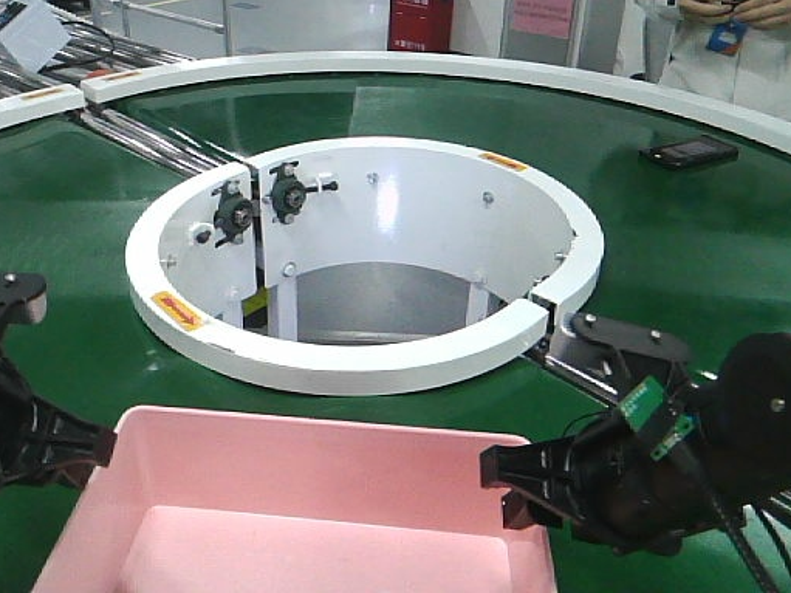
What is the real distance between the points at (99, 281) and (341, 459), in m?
0.484
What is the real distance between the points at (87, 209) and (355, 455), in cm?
71.3
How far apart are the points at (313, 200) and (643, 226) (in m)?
0.522
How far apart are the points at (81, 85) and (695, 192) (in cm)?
120.3
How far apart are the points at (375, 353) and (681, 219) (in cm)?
62.1
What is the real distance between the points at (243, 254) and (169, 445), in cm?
62.2
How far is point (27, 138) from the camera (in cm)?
145.4
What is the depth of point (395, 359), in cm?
77.1
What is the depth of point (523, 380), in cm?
80.6
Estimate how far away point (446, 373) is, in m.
0.773
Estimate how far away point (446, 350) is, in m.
0.783
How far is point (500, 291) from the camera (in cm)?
126.8
